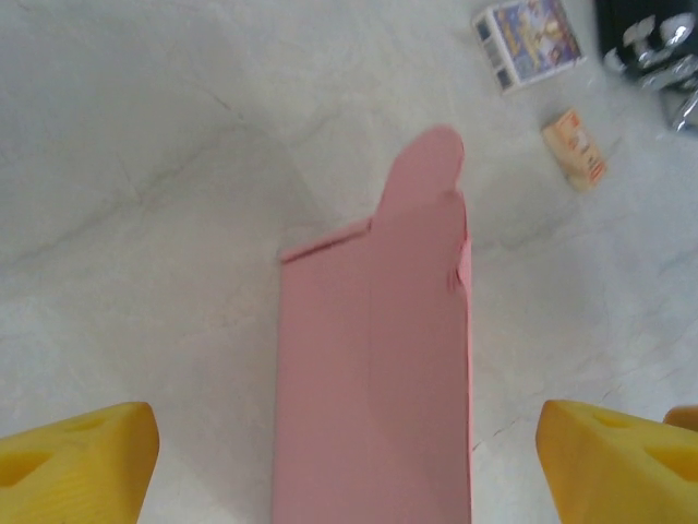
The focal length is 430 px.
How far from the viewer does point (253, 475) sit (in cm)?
21.1

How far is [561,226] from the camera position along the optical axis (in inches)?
13.07

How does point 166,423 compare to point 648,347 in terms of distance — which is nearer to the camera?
point 166,423

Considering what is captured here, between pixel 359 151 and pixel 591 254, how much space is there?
0.717 feet

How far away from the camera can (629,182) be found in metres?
0.379

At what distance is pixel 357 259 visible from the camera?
149 mm

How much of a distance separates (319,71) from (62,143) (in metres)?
0.141

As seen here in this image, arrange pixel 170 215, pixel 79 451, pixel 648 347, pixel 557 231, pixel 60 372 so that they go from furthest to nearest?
pixel 648 347 > pixel 557 231 > pixel 170 215 > pixel 60 372 > pixel 79 451

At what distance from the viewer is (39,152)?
187mm

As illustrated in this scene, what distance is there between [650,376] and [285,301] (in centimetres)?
33.4

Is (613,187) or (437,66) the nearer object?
(437,66)

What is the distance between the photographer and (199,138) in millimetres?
218

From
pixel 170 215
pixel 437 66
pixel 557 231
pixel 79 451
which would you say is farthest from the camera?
pixel 557 231

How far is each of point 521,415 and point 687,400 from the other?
0.208m

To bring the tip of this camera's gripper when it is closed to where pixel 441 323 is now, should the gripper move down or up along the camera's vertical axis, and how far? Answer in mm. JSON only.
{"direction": "up", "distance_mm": 20}

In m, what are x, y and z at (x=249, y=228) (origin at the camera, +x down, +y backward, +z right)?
(-0.018, -0.225, -0.049)

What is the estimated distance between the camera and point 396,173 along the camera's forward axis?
135 mm

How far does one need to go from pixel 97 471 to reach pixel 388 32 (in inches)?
11.33

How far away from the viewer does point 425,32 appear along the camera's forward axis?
29.3cm

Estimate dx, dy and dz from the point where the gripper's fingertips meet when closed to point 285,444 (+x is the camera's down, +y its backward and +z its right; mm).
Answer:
(51, -109, -28)

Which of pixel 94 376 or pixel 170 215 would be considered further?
pixel 170 215

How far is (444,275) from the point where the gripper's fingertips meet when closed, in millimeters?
43

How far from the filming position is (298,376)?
19.3 cm

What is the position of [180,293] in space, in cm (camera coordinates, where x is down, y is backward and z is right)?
(1.4, -20.6, -7.8)

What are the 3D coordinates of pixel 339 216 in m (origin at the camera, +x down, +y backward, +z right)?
(-0.027, -0.248, -0.002)

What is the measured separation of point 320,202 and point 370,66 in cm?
9.8

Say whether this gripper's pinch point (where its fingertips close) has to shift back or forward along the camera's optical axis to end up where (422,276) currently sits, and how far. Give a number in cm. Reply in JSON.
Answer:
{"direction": "forward", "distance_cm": 2.3}
